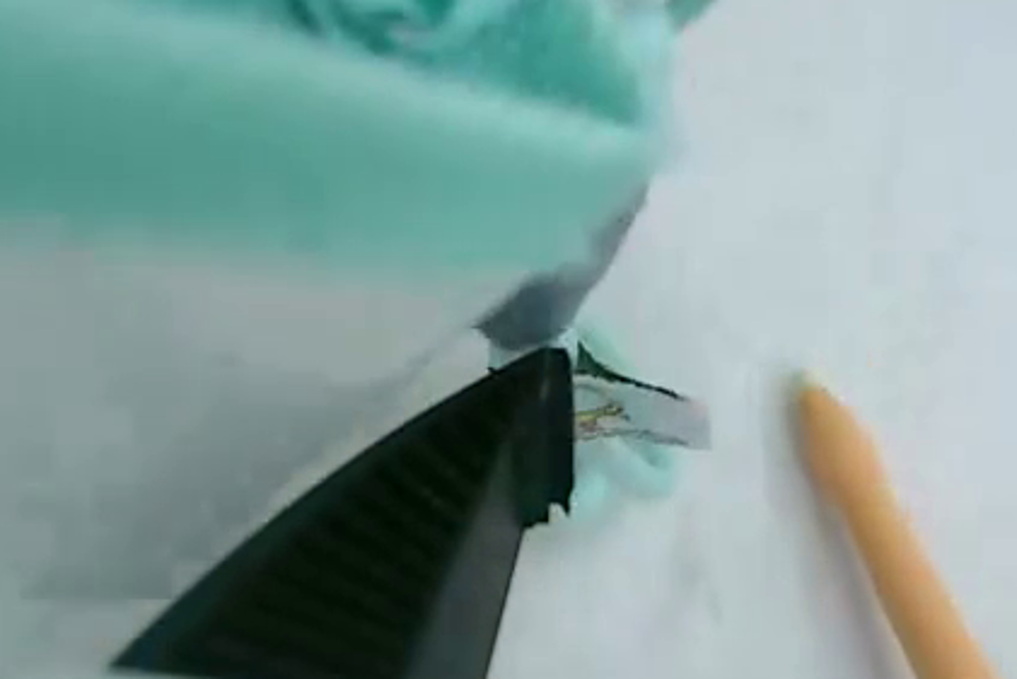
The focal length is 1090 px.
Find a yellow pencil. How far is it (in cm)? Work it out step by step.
Location: (902, 588)
Edge pixels: (877, 600), (935, 570)
Size in the image = sqrt((935 - 877)^2 + (600 - 570)^2) = 65 px
True size: about 1.2 cm
Distance = focal length * true size / size in the image = 1090 * 1.2 / 65 = 20.1 cm
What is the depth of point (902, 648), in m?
0.198
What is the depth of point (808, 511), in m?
0.208
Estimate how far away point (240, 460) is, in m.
0.187
